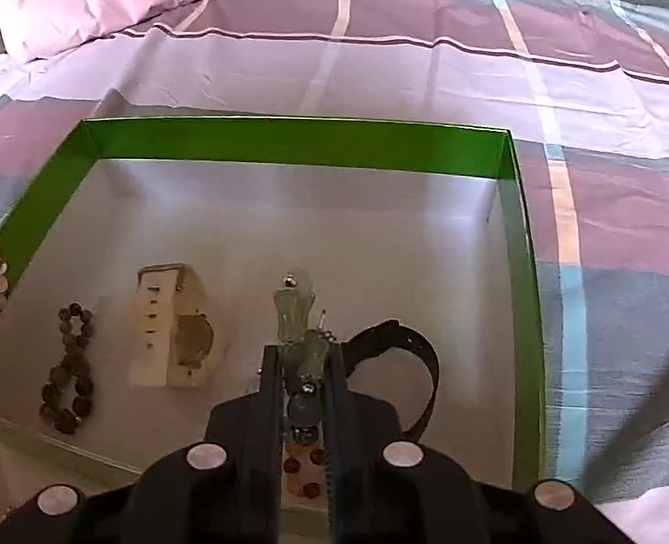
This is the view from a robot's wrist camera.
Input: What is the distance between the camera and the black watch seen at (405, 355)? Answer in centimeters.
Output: 25.6
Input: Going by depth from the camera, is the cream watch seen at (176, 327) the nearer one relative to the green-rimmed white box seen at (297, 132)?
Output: yes
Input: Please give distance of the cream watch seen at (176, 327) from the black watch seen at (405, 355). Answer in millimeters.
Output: 118
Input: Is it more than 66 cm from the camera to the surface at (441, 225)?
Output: no
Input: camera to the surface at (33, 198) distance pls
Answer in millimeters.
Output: 255
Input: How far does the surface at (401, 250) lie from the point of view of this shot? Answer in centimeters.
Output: 30.1
